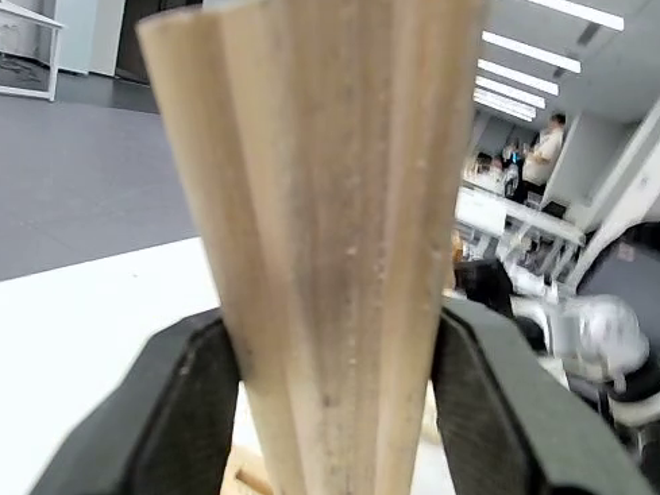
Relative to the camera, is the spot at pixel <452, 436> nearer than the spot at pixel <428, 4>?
No
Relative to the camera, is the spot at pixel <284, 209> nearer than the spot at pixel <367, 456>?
Yes
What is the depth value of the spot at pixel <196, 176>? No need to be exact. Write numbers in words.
Seven centimetres
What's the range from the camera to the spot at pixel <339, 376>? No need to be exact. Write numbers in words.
Eight centimetres
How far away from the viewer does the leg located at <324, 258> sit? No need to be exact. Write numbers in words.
Seven centimetres
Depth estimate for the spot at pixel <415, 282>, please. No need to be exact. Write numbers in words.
Seven centimetres
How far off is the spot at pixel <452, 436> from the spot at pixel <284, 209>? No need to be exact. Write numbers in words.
Five centimetres
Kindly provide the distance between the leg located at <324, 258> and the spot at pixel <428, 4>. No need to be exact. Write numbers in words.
Four centimetres
